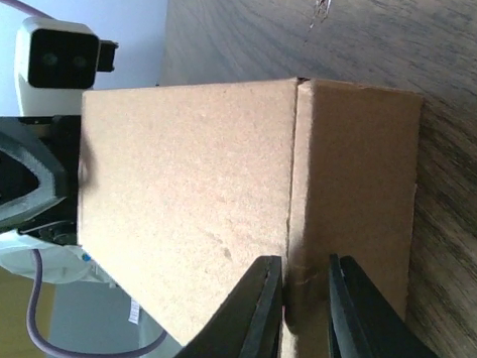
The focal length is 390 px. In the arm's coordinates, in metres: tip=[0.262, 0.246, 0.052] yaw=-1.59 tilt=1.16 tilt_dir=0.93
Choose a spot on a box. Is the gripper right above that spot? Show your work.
Box: at (212, 176)
Going straight down, the gripper lands at: (305, 278)
Gap right in the image ≈ -0.031 m
Gap up in the image ≈ 0.024 m
Image right, in the arm's axes = (cos(yaw), sin(yaw)) = (cos(-1.59), sin(-1.59)) = (-0.019, -1.000)
Image up, in the arm's axes = (-sin(yaw), cos(yaw)) = (1.000, -0.019)
Move = gap right × image right + gap up × image up = -0.031 × (-0.019, -1.000) + 0.024 × (1.000, -0.019) = (0.025, 0.031) m
Goal = tip + move = (0.262, 0.246) + (0.025, 0.031) = (0.287, 0.277) m
Length of the move = √(0.025² + 0.031²) = 0.040 m
Lined up (within 0.02 m)? 0.040 ≥ 0.02, so no
